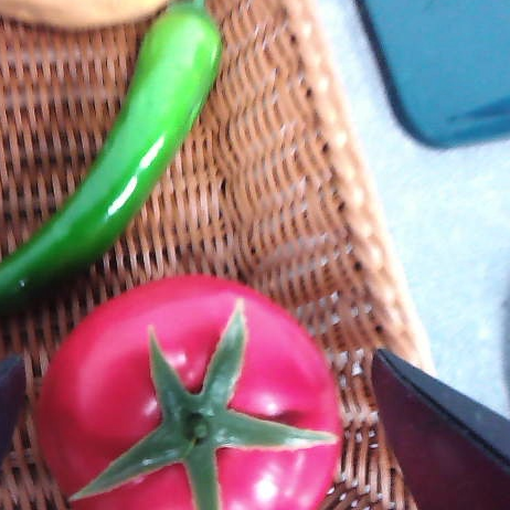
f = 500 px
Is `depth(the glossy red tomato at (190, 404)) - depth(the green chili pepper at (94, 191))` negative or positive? negative
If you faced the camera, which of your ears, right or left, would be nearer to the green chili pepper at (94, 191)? right
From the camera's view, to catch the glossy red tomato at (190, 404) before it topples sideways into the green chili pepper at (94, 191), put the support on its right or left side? left
